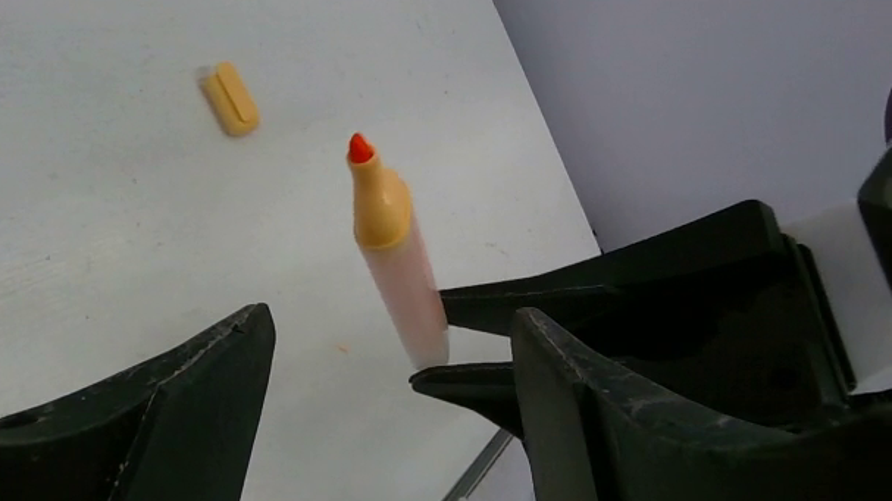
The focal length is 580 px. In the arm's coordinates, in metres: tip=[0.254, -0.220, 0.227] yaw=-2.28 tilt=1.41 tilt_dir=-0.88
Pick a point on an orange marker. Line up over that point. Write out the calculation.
Orange marker: pixel (390, 241)
Going straight down, the gripper lands at: (92, 416)
Gap right in the picture ≈ -0.010 m (measured in the arm's xy plane; from this camera angle, the point appears right of the landing spot)
Gap up in the picture ≈ 0.015 m
Picture right, in the arm's axes = (cos(yaw), sin(yaw)) = (cos(-2.28), sin(-2.28)) = (-0.651, -0.759)
Picture up, in the arm's axes = (-sin(yaw), cos(yaw)) = (0.759, -0.651)
Move = gap right × picture right + gap up × picture up = -0.010 × (-0.651, -0.759) + 0.015 × (0.759, -0.651) = (0.018, -0.002) m
New position = tip + move = (0.254, -0.220) + (0.018, -0.002) = (0.272, -0.222) m
Distance to move = √(0.018² + (-0.002)²) = 0.018 m
Already lined up (within 0.02 m)? 0.018 < 0.02, so yes
